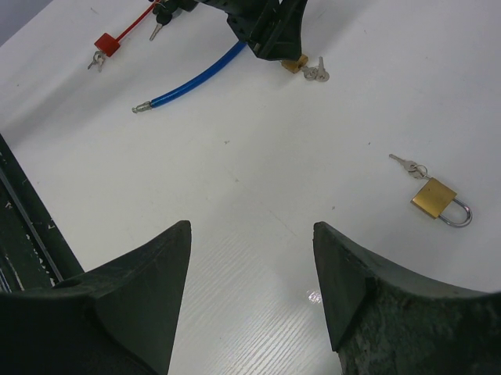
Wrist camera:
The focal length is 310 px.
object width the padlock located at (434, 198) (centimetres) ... 4
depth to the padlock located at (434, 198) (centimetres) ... 33
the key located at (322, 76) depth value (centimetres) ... 43
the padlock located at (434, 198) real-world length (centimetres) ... 6
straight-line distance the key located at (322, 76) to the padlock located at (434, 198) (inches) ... 9
